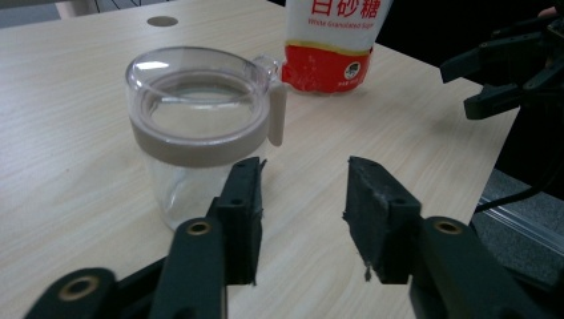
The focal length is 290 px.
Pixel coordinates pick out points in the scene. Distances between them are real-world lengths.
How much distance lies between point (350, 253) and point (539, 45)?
0.841 ft

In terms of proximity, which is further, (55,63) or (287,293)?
(55,63)

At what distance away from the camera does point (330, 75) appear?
333mm

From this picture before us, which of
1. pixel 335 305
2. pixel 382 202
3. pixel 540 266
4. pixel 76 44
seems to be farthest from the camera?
pixel 540 266

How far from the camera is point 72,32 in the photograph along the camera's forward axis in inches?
16.18

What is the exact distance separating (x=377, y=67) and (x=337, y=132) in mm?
197

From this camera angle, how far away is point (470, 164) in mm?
300

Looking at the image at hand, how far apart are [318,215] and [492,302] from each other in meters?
0.18

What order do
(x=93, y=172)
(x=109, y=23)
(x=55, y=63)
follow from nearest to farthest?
1. (x=93, y=172)
2. (x=55, y=63)
3. (x=109, y=23)

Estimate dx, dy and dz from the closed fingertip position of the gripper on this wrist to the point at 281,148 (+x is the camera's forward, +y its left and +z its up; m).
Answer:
(0.172, 0.010, 0.019)

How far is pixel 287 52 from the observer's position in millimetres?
324

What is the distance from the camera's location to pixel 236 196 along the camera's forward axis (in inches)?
3.08

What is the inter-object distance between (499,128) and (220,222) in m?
0.41

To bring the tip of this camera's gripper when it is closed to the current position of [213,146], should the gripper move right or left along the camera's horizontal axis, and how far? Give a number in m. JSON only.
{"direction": "left", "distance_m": 0.046}

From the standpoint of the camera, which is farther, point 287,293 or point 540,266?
point 540,266

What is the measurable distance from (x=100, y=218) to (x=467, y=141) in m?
0.37

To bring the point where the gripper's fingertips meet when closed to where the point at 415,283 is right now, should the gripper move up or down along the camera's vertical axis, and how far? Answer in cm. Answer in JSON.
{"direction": "down", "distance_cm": 2.5}

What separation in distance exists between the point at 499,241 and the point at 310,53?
1.05m

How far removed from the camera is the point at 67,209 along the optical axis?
0.21 metres

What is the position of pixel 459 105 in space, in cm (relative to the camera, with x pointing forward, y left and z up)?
(38.8, -24.0, 7.3)

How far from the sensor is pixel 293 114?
1.078 feet

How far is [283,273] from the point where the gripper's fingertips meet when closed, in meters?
0.11

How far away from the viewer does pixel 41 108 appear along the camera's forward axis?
0.935 feet

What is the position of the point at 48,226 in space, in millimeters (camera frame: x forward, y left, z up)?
(198, 162, -46)

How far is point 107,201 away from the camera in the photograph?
0.716 feet

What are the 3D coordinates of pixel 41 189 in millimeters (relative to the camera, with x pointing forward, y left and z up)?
(218, 183, -23)

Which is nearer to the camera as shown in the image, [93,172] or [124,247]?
[124,247]
